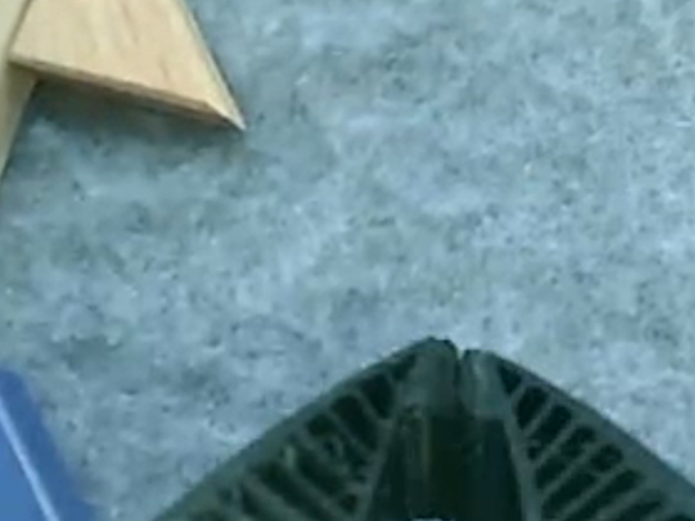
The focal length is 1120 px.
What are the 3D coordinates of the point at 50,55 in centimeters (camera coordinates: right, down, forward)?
(-4.0, -2.8, 16.1)

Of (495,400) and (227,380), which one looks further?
(227,380)

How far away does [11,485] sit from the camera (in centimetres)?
15.0

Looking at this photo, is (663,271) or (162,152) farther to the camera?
(162,152)

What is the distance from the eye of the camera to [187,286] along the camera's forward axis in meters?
0.159

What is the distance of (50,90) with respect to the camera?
0.560 ft

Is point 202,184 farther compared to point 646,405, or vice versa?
point 202,184

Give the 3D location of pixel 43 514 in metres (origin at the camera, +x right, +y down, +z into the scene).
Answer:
(-0.036, 0.031, 0.148)

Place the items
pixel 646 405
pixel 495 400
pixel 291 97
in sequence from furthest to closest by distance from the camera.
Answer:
1. pixel 291 97
2. pixel 646 405
3. pixel 495 400

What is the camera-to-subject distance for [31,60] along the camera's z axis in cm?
16.2

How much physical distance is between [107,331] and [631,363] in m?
0.071

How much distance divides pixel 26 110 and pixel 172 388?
0.047m

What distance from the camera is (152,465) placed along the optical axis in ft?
0.512

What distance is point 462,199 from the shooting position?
0.494 feet

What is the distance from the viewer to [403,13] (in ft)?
0.518

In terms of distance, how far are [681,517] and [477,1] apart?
8.4 centimetres

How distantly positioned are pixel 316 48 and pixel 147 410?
5.4 centimetres

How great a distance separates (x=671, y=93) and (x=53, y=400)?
0.093m

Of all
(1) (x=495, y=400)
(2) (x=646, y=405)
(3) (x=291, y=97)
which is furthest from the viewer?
(3) (x=291, y=97)

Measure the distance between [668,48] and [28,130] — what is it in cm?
9.2

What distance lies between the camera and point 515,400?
115 millimetres

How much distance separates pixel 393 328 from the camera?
0.492 feet

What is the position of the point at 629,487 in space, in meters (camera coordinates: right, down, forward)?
(0.025, 0.021, 0.101)
